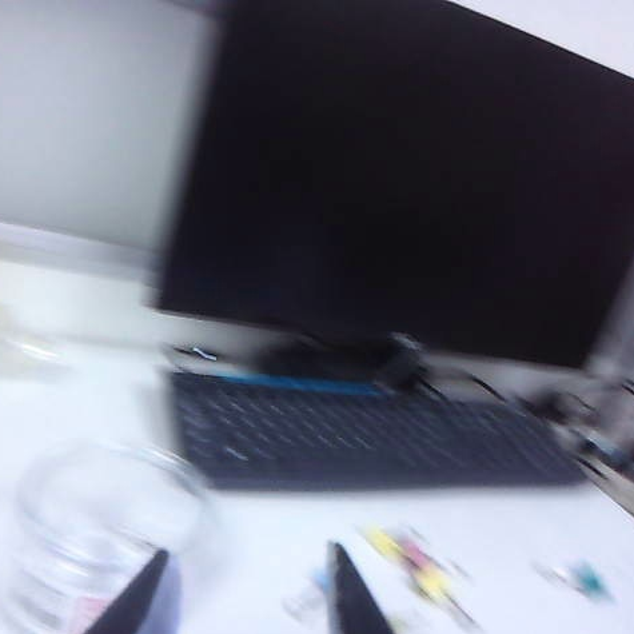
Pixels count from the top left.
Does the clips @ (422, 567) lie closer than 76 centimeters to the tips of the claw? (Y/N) Y
